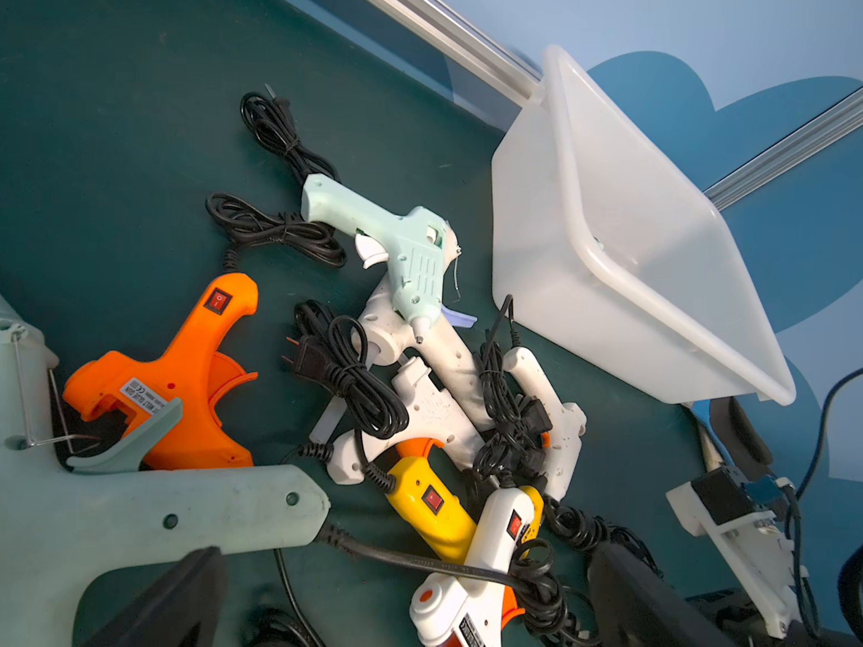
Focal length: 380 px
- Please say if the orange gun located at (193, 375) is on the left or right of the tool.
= left
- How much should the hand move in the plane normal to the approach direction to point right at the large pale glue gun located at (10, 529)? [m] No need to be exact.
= left by 0.14 and down by 0.03
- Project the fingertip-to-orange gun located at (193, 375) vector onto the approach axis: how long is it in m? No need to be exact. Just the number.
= 0.10
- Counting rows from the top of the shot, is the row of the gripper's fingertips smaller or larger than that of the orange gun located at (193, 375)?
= larger
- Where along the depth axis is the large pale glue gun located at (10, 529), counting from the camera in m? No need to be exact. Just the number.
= 0.13
